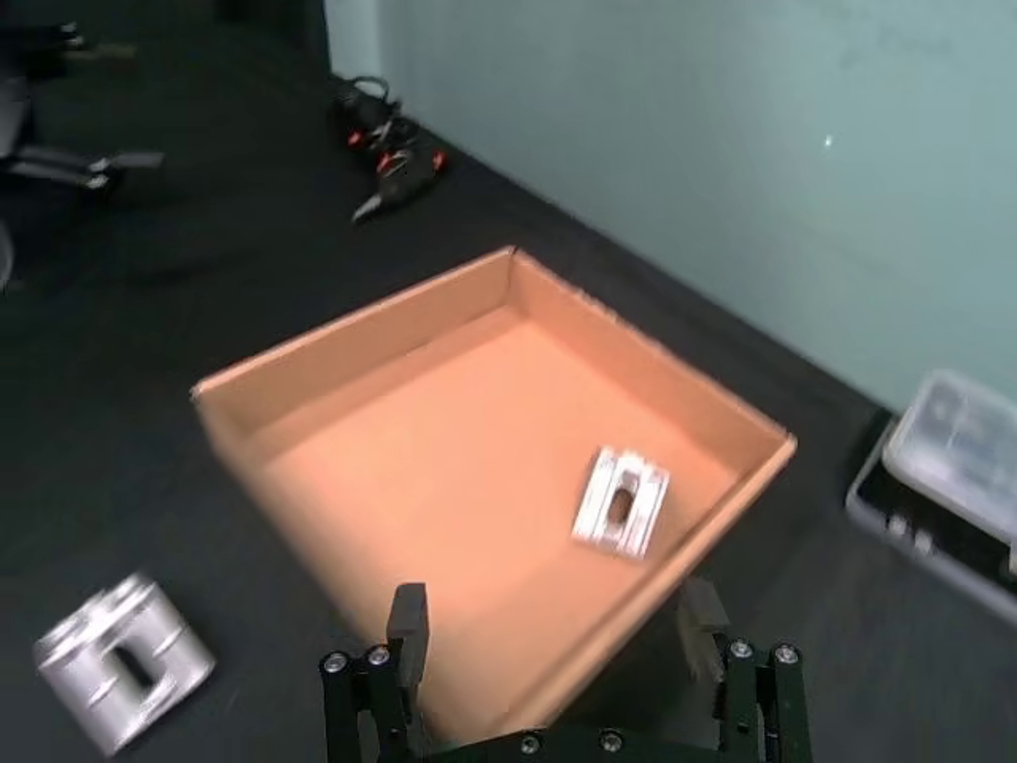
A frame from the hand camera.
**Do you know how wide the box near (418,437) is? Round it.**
Approx. 0.21 m

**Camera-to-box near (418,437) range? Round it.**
Approx. 0.32 m

